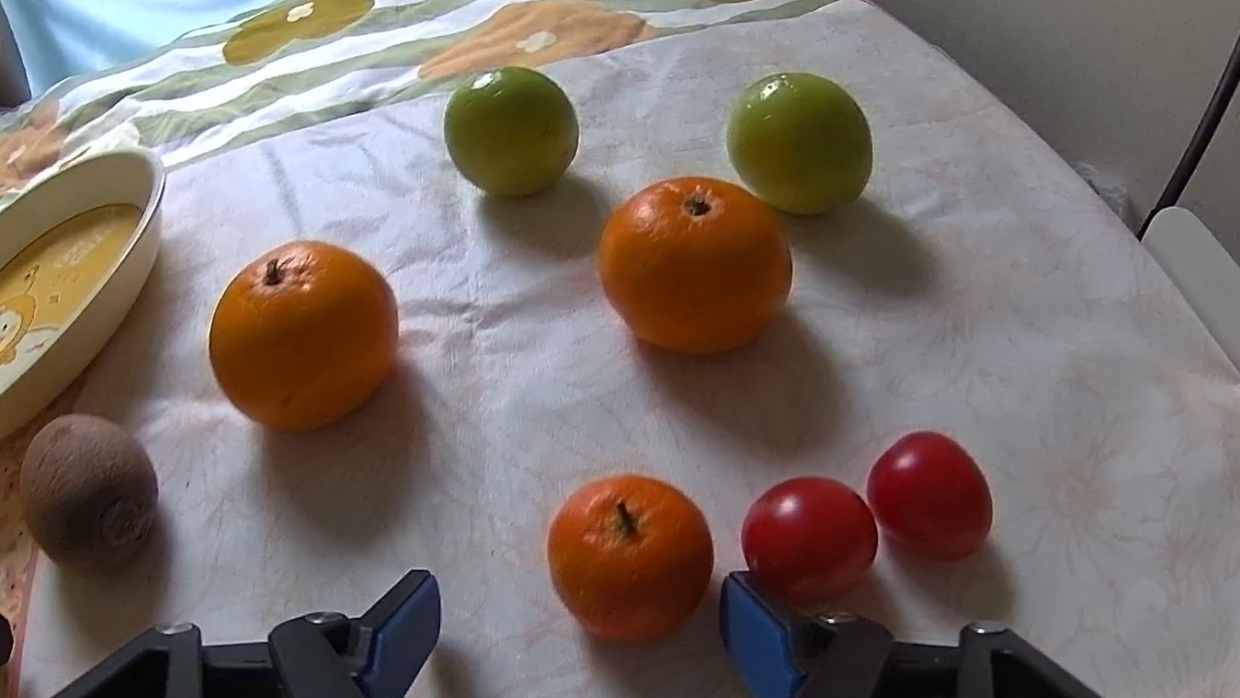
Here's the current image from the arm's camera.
**Determine the physical width of the small mandarin at x=629, y=556.
A) 3.7 cm
B) 6.7 cm**
A)

**Checking: how far is the small mandarin at x=629, y=556 from my camera right now?
A) 14.6 cm
B) 7.5 cm**
A)

